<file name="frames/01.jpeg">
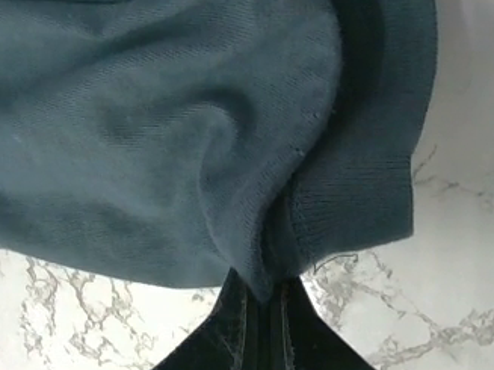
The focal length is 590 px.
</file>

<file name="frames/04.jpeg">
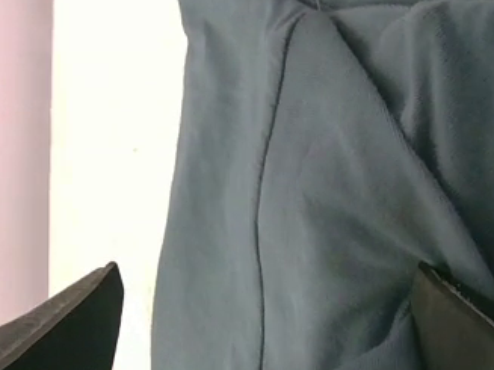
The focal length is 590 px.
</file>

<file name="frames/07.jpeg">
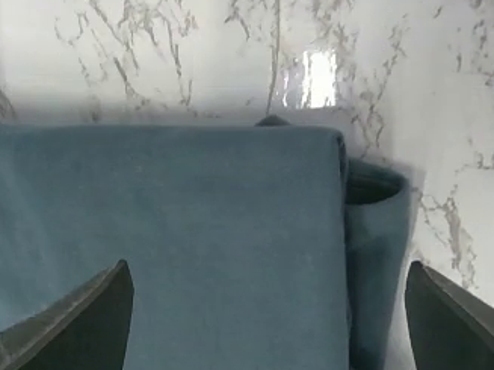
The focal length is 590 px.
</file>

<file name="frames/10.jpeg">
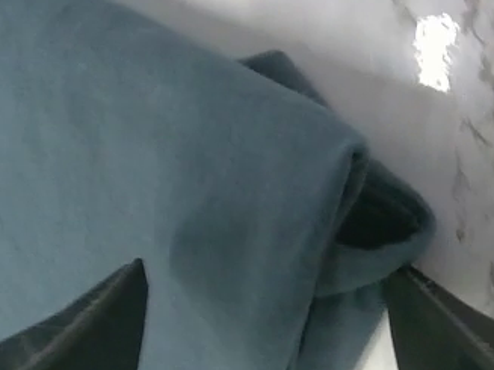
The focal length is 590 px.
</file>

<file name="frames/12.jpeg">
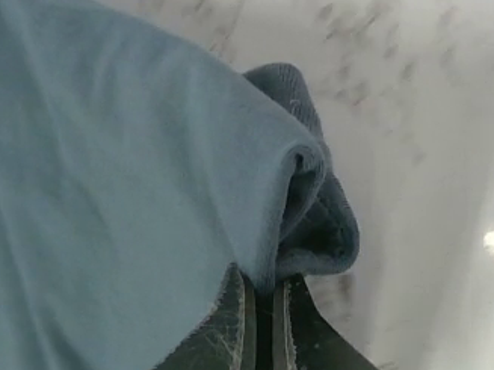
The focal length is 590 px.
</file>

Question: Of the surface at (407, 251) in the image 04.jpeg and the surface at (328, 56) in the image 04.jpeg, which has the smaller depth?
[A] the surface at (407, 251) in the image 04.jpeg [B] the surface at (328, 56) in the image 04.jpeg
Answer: A

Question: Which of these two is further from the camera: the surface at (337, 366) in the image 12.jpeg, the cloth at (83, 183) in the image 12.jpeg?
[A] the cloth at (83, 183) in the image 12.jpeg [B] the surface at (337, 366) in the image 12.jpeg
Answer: A

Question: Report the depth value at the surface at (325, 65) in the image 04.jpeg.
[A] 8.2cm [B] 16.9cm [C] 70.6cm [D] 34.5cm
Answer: B

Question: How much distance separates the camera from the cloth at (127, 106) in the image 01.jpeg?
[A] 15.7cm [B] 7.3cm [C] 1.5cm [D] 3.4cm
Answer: A

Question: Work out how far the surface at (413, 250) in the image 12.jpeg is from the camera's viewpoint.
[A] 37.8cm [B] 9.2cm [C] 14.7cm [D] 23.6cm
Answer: D

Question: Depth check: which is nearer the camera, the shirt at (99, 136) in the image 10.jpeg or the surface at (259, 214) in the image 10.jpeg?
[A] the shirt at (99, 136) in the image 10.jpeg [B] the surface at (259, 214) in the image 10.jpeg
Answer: B

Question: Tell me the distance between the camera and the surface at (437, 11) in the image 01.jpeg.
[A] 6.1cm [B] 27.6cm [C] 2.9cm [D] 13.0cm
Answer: D

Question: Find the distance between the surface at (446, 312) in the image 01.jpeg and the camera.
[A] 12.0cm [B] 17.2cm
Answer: B

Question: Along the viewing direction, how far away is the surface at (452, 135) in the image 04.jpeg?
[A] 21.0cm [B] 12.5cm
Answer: B

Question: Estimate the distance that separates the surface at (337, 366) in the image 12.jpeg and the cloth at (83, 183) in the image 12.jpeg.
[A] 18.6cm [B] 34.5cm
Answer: A

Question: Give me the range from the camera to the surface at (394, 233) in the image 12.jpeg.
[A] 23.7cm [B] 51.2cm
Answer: A

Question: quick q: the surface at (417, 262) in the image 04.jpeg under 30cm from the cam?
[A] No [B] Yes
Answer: B

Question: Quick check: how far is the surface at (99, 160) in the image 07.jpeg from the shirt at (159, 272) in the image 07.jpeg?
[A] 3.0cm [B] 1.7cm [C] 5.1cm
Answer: C

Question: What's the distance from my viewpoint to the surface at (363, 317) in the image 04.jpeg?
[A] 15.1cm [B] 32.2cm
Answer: A

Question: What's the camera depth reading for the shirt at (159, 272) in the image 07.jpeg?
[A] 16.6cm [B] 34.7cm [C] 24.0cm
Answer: C

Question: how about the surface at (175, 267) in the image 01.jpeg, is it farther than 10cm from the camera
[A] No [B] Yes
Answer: B

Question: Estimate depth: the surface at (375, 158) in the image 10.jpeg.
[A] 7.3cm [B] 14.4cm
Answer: B

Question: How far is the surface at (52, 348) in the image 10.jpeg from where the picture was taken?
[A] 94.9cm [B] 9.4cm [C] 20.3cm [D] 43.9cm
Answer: B

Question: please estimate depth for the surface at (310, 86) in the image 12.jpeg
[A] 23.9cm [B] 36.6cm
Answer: A

